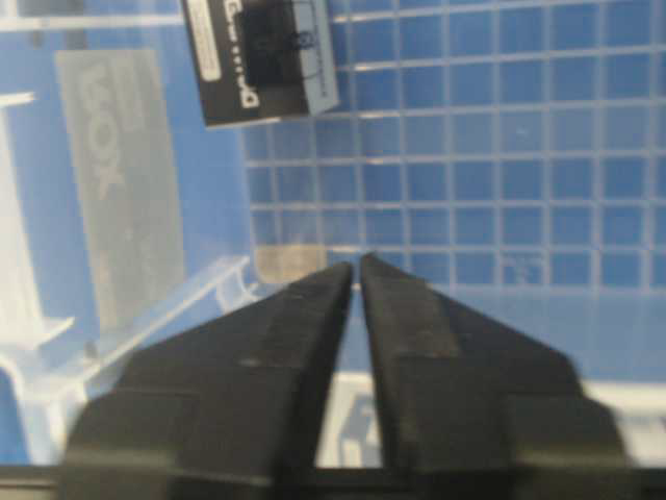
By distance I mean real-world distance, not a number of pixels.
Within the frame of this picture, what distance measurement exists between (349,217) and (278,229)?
37 millimetres

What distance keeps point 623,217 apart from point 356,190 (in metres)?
0.12

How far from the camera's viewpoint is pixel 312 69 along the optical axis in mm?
280

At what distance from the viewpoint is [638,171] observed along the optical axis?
0.975ft

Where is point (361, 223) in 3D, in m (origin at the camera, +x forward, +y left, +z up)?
(0.334, -0.016, 0.018)

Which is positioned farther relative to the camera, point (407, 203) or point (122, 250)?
point (407, 203)

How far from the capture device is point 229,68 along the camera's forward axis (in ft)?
0.90

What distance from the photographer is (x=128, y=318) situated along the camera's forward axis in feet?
0.81

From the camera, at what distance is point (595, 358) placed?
0.29 meters

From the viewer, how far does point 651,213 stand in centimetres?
30.2

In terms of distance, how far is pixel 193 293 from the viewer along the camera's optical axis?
0.30m

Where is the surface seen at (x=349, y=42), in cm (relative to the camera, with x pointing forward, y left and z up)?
(30.8, -0.9, 9.9)

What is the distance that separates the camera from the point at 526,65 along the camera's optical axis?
29.2cm

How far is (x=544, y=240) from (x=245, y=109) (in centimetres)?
15.0

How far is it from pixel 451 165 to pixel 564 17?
0.256ft

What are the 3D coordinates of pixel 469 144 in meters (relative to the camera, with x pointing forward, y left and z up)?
(0.310, -0.065, 0.053)

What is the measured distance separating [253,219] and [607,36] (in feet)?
0.59

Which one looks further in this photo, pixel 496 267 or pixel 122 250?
pixel 496 267

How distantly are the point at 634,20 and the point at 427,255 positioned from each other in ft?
0.44

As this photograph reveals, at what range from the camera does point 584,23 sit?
281 millimetres
